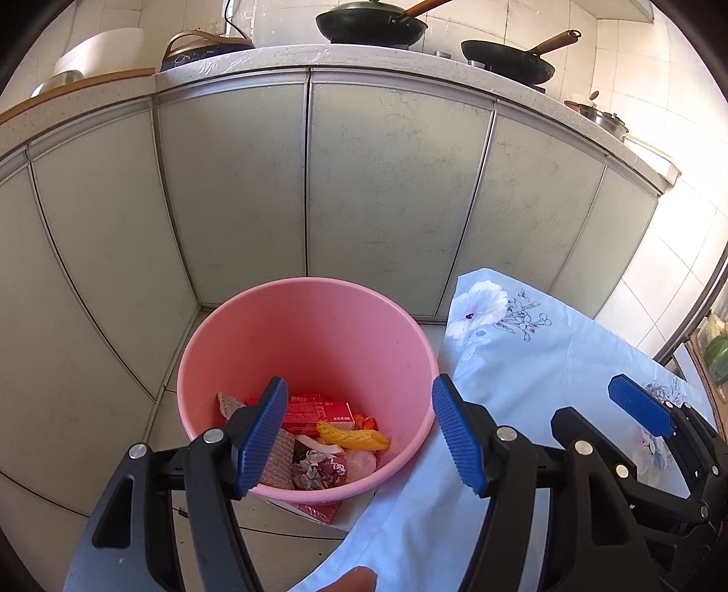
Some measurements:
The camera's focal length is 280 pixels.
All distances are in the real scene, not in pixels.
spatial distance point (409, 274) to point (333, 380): 18.1 inches
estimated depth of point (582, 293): 31.8 inches
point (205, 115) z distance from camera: 17.1 inches
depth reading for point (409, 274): 30.0 inches
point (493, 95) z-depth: 16.4 inches
